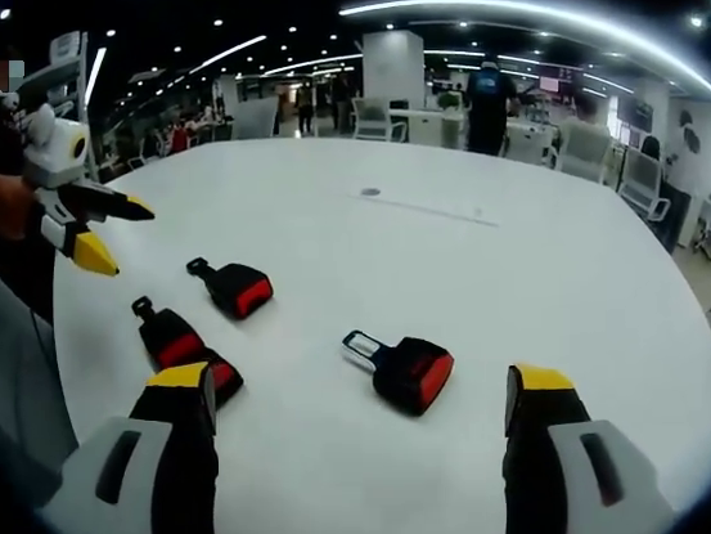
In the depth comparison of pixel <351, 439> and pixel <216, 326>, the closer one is pixel <351, 439>.
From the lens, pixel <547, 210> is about 47 centimetres away.
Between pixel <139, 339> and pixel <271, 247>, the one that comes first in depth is pixel <139, 339>.
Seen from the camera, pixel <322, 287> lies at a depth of 30 centimetres.
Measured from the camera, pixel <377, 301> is 28 centimetres away.
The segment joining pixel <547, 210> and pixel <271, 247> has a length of 54 centimetres.
